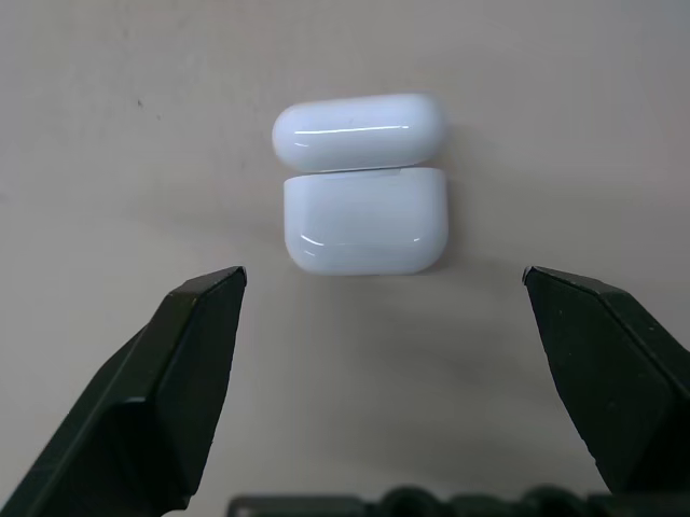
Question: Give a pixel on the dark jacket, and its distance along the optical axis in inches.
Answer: I can't find the dark jacket in this picture.

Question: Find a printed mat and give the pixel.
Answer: I can't find the printed mat in this picture.

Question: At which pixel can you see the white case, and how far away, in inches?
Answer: (364, 220), 4.8 inches

